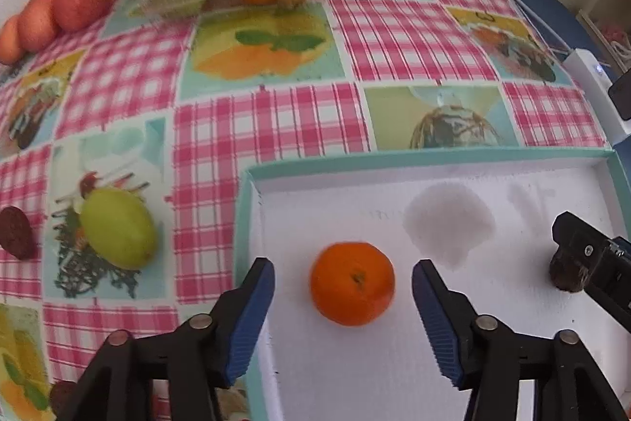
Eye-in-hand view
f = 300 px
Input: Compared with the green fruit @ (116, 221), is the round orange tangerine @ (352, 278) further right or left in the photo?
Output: right
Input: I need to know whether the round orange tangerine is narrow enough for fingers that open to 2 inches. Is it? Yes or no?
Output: Yes
